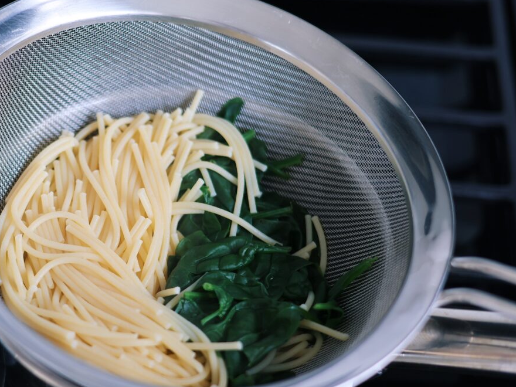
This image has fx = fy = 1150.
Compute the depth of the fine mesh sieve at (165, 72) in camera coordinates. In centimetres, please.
51.0

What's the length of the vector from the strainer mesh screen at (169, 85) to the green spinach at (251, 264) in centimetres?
9.2

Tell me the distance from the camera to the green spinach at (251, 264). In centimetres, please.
47.8

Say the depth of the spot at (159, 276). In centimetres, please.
47.1

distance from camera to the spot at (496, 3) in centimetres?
57.2

